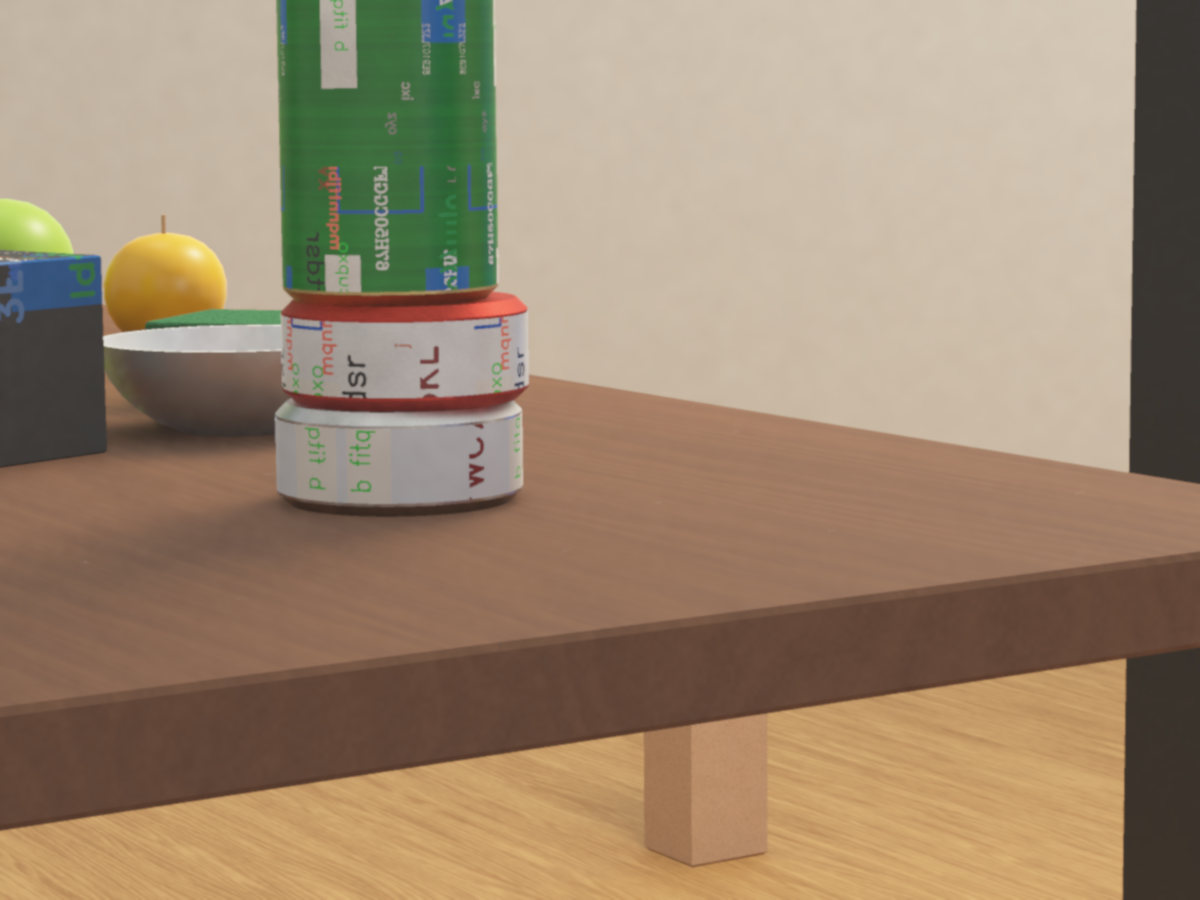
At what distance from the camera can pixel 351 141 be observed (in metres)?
0.97

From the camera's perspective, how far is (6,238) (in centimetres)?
160.1

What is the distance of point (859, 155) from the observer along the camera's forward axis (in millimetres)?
4652

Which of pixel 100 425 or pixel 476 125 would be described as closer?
pixel 476 125

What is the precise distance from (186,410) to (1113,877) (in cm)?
221.2

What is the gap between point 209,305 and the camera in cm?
157.0

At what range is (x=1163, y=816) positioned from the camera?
2.12 metres

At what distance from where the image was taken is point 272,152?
4.97m

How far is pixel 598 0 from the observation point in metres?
4.75

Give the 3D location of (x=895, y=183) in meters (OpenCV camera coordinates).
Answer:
(0.465, -0.420, 4.639)

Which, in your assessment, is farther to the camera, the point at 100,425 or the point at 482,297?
the point at 100,425

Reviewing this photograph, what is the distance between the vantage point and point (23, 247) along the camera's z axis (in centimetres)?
160.4

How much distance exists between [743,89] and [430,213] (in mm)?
3765

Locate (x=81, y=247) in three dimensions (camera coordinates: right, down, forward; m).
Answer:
(-0.897, -0.350, 5.100)

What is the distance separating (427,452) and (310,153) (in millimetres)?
107

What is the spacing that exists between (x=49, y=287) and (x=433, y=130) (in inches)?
8.69

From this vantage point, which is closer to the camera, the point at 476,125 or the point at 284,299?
the point at 476,125
